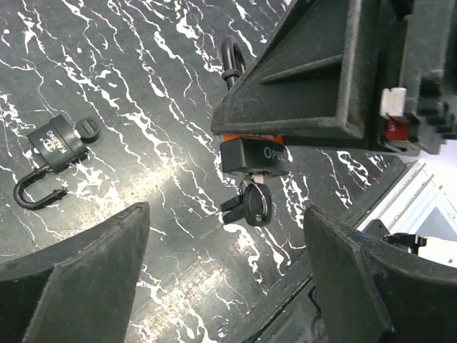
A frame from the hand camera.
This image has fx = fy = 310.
With focus locked on the black padlock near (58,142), does the key near (257,194) sit in front of the focus or behind the focus?
[A] in front of the focus
[B] behind the focus
[A]
Turn this picture upside down. Is the key near (257,194) then on the right or left of the black padlock?
[A] left
[B] right
[A]
Swiping the black padlock toward the gripper: left or right, from the camera's view?
[A] right
[B] left
[A]
